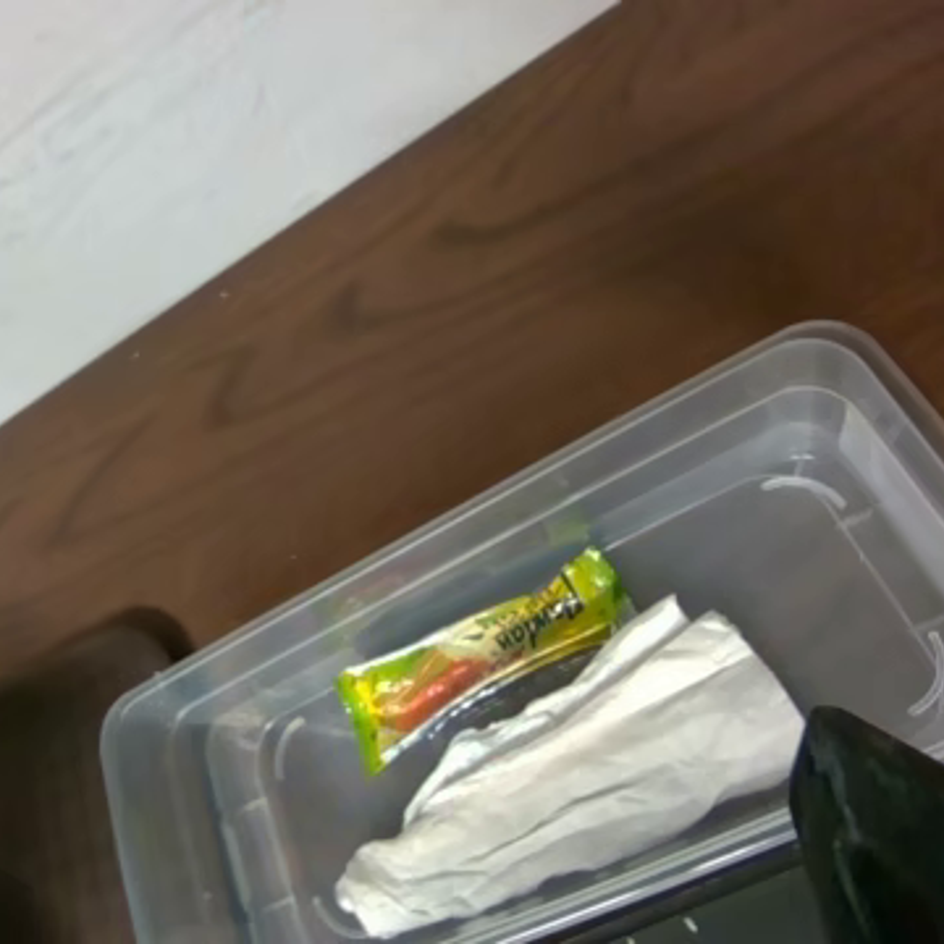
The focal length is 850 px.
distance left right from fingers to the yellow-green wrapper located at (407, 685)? Something like 0.018 meters to the right.
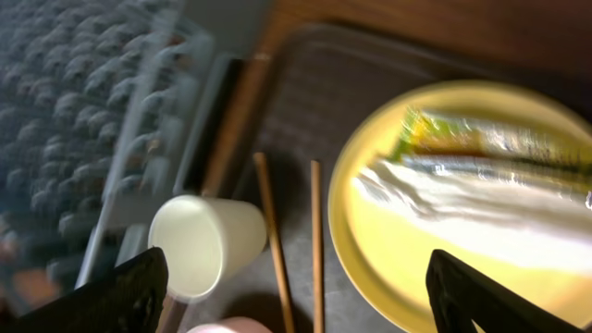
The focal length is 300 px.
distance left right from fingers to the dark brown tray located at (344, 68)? Something like 0.044 meters to the right.
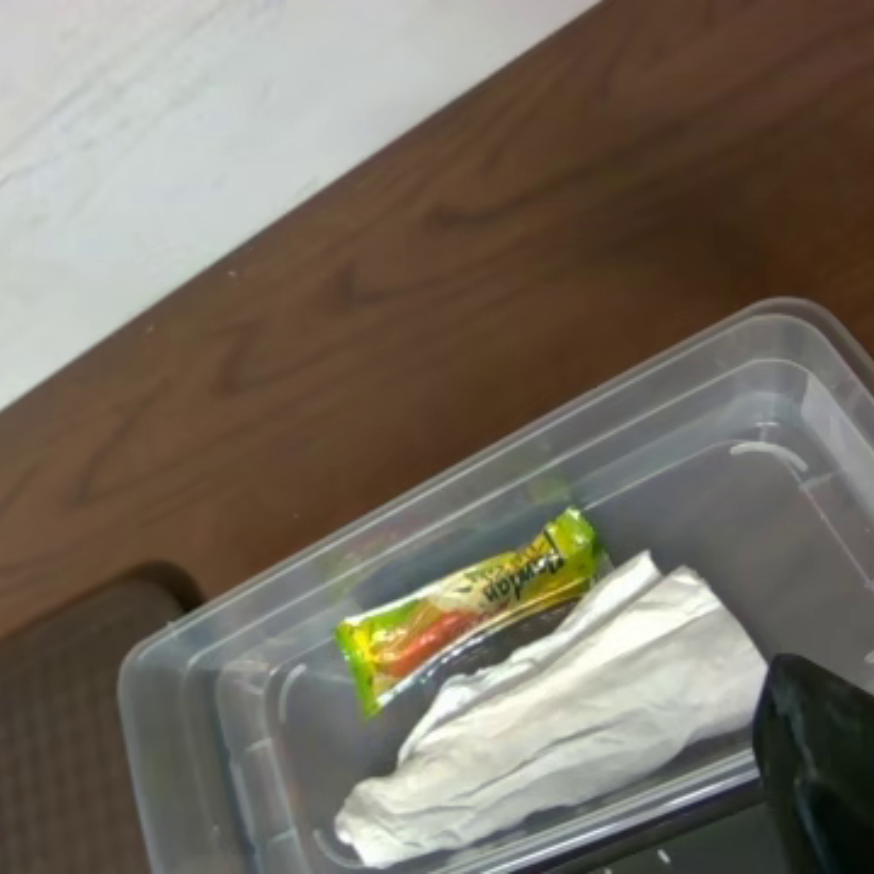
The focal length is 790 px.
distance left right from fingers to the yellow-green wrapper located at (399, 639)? Something like 0.018 meters to the right.
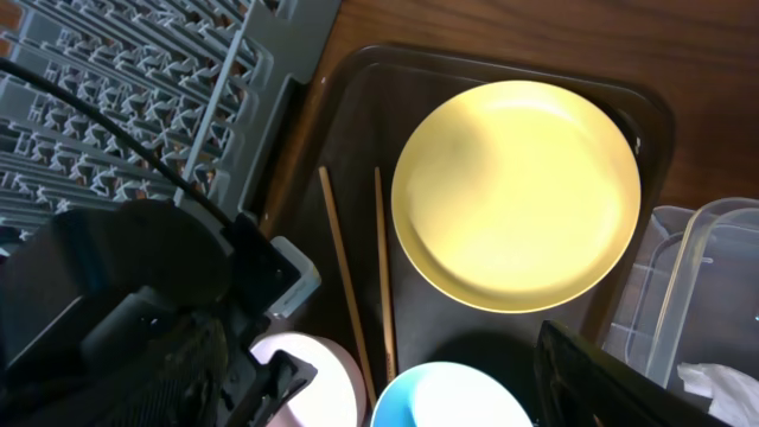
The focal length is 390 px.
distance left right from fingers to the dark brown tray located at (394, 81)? Something like 0.015 meters to the right.
